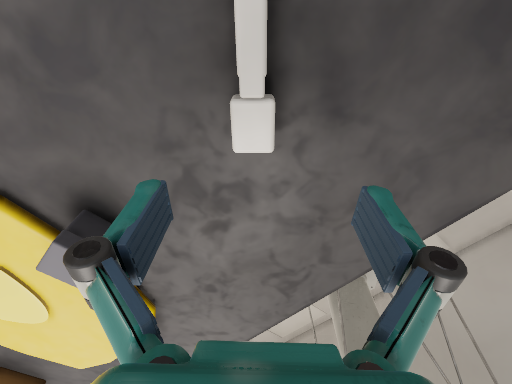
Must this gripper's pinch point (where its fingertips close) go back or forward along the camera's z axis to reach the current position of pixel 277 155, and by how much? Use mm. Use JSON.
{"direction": "forward", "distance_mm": 55}

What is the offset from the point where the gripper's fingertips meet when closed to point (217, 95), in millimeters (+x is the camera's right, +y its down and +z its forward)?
(-28, -67, 33)

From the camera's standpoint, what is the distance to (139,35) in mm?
151

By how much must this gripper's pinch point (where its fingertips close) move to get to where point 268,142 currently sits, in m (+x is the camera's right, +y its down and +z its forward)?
(0.004, -0.035, 0.022)

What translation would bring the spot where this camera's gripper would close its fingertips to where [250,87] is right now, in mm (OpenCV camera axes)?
(-7, -62, 7)

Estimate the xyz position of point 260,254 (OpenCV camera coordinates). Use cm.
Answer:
(0.4, 5.9, 24.9)

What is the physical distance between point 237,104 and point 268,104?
17mm

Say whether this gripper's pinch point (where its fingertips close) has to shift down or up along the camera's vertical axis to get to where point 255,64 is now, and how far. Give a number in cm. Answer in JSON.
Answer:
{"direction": "up", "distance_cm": 7.2}

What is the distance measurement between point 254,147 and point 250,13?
6.8cm

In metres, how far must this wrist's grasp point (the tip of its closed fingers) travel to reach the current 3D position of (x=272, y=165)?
0.066

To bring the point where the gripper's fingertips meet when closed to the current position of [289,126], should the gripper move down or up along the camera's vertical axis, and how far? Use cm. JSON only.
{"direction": "up", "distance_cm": 5.0}

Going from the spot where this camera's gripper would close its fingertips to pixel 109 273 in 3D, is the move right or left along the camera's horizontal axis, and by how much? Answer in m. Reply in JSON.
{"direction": "left", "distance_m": 0.050}

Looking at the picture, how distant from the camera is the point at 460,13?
143mm

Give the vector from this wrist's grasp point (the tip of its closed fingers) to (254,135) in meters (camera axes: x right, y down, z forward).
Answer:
(-0.004, -0.039, 0.020)

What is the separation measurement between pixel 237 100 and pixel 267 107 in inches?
0.68

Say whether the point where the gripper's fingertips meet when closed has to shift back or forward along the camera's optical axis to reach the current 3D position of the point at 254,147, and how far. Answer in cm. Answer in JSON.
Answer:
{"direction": "forward", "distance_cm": 2.4}

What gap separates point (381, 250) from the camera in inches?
4.23

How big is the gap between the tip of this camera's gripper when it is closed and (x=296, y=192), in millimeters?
79

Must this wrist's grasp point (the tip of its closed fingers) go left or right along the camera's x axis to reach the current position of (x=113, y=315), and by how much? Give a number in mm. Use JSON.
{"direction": "left", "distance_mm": 46}

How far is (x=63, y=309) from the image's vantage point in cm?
28.0
